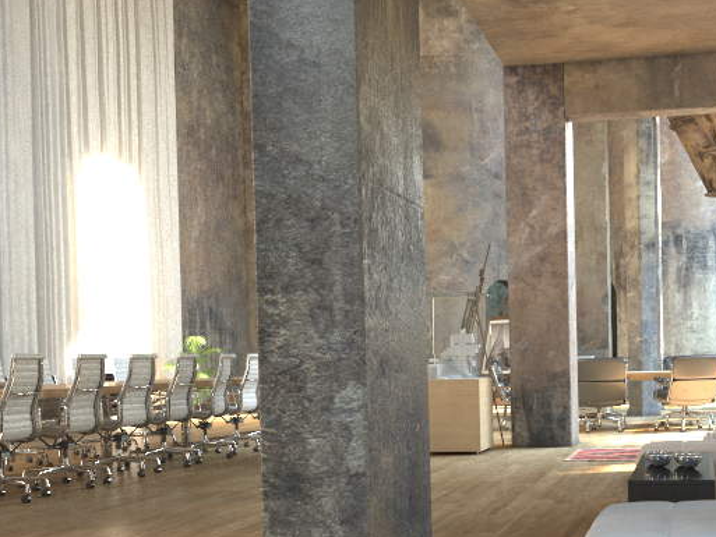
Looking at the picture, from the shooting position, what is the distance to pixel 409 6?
5.82 m

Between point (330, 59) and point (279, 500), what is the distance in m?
1.75

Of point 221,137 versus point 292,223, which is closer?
point 292,223

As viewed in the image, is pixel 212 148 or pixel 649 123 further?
pixel 212 148

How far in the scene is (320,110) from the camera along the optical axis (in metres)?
4.93

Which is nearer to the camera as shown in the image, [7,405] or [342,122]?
[342,122]

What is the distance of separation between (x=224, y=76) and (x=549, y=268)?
52.6ft

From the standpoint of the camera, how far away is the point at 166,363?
2242 centimetres

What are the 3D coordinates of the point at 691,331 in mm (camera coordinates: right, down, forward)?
(6858, 1276, 24804)

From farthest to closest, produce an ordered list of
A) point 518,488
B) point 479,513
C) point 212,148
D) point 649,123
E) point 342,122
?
point 212,148 > point 649,123 > point 518,488 > point 479,513 > point 342,122

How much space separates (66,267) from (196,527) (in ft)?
44.0

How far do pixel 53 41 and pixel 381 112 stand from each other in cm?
1560

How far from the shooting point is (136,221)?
22.1m

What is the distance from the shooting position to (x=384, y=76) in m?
5.30

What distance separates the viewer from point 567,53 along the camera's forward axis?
12052 millimetres

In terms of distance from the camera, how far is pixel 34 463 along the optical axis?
12026mm

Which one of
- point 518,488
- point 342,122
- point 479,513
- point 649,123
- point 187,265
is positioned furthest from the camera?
point 187,265

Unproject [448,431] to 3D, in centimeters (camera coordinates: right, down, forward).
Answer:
(86, 155, 1155)

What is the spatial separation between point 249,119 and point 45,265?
9913 mm

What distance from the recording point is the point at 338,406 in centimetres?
483

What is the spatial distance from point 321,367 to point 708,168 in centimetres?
1718

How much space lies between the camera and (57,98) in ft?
64.9

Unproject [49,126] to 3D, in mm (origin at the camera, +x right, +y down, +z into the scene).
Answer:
(-4675, -2129, 19490)
